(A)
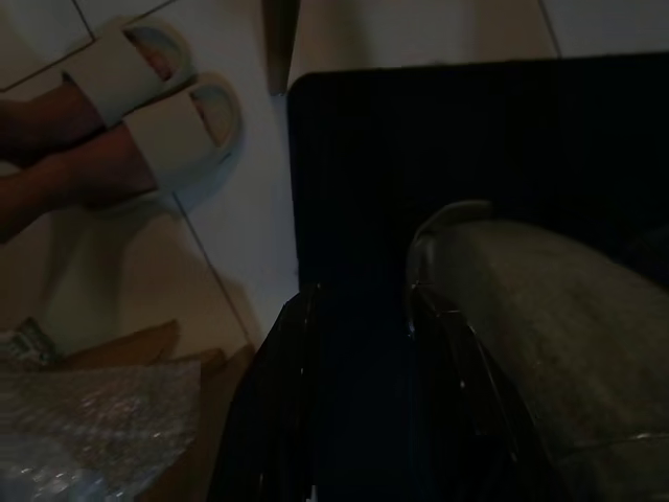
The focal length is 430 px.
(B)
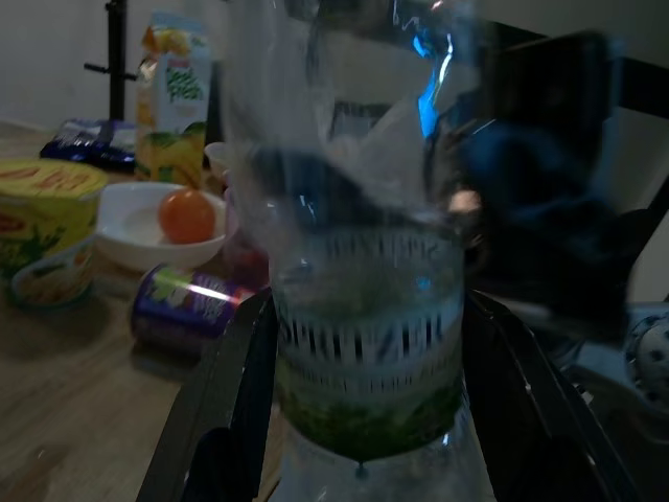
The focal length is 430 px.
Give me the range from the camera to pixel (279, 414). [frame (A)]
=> roughly 0.069 metres
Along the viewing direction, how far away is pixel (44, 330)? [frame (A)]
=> roughly 0.663 metres
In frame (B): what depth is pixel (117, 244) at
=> roughly 0.392 metres
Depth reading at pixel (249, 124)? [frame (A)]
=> roughly 0.601 metres
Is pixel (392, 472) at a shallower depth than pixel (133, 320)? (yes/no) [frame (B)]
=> yes
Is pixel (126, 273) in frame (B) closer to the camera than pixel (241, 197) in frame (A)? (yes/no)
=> yes
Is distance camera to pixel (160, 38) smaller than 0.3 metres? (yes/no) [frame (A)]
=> no
